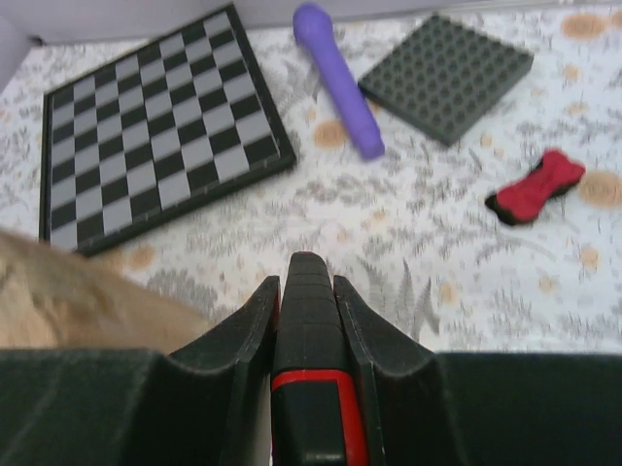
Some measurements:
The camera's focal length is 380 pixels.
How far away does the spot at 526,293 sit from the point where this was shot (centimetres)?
30.8 centimetres

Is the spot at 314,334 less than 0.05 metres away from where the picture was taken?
nope

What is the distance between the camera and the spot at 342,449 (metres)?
0.065 metres

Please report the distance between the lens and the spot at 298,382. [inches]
3.1 inches

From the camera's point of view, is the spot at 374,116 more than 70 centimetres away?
nope

